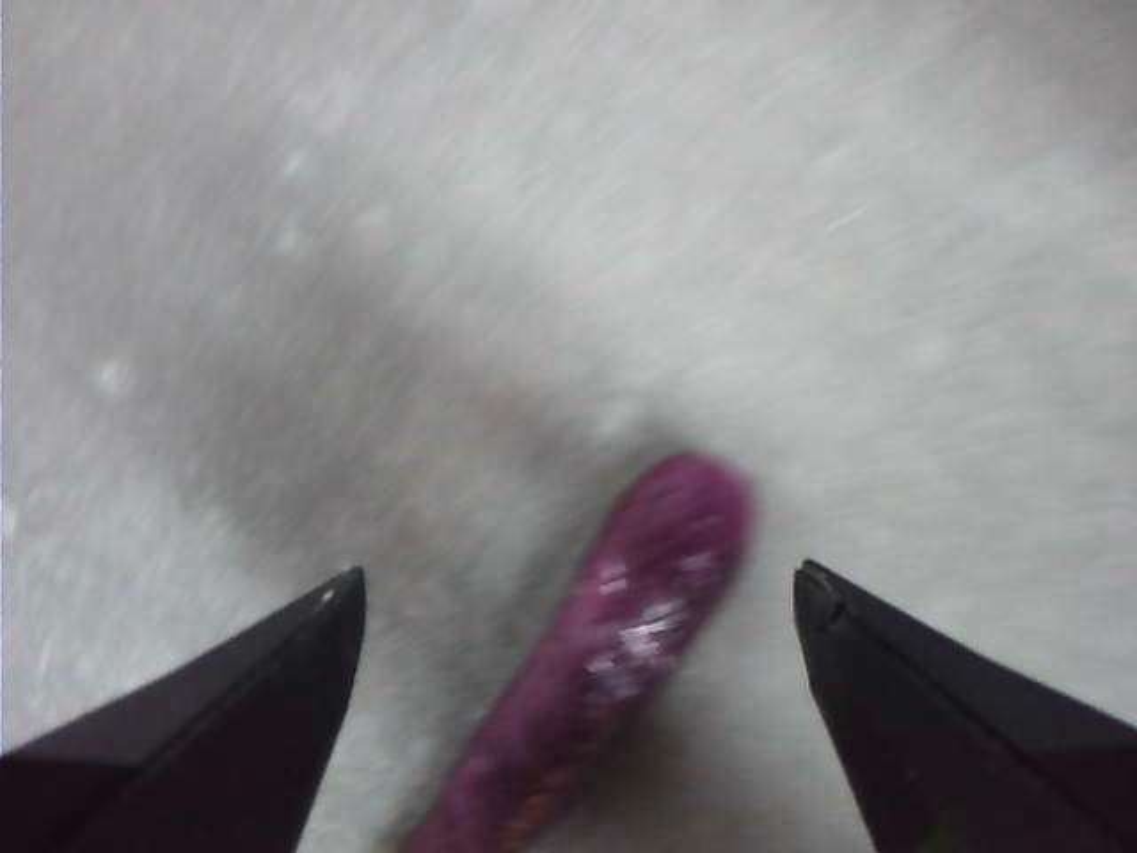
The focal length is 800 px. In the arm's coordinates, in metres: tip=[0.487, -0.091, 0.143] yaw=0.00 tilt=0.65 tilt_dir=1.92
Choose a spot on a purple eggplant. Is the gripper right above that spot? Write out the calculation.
Purple eggplant: pixel (658, 569)
Going straight down, the gripper lands at: (665, 606)
Offset right in the picture ≈ -0.001 m
Offset up in the picture ≈ 0.009 m
Picture right, in the arm's axes = (cos(yaw), sin(yaw)) = (cos(0.00), sin(0.00)) = (1.000, 0.000)
Picture up, in the arm's axes = (-sin(yaw), cos(yaw)) = (0.000, 1.000)
Move = offset right × picture right + offset up × picture up = -0.001 × (1.000, 0.000) + 0.009 × (0.000, 1.000) = (-0.001, 0.009) m
Target = tip + move = (0.487, -0.091) + (-0.001, 0.009) = (0.486, -0.082) m
Distance to move = √((-0.001)² + 0.009²) = 0.009 m
Lined up (within 0.02 m)? 0.009 < 0.02, so yes
